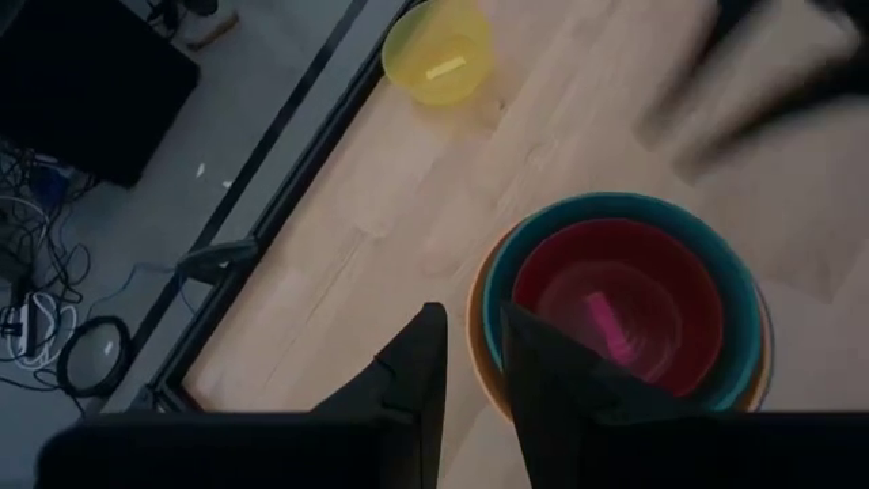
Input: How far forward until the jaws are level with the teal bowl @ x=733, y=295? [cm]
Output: approximately 13.0 cm
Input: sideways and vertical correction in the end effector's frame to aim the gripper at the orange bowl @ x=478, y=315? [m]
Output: 0.015 m right; 0.080 m down
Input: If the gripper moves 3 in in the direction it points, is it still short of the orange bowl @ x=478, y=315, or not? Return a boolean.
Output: true
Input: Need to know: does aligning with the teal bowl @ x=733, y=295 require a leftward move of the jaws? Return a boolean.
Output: false
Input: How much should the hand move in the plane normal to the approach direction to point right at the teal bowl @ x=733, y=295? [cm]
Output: 15.9 cm right; 5.5 cm down
